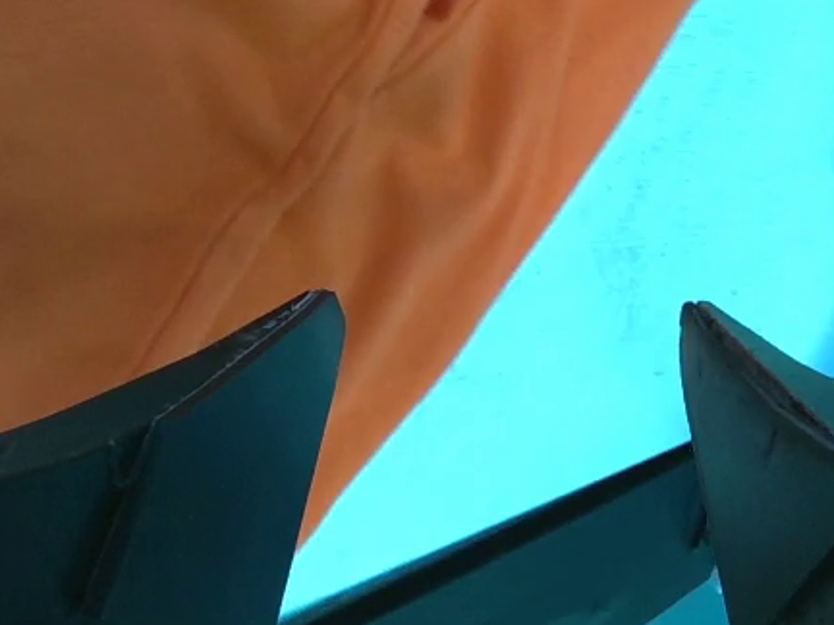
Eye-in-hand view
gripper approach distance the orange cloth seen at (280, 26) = 56 millimetres.
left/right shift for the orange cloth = 51 millimetres left.
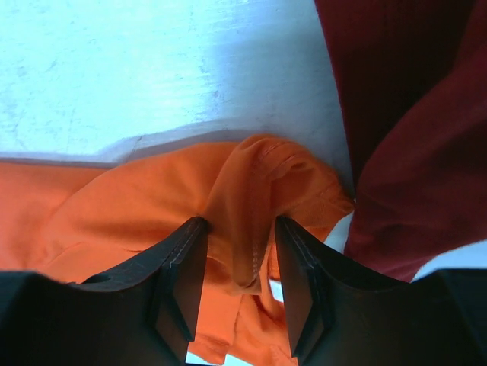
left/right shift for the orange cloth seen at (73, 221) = 85 millimetres left.
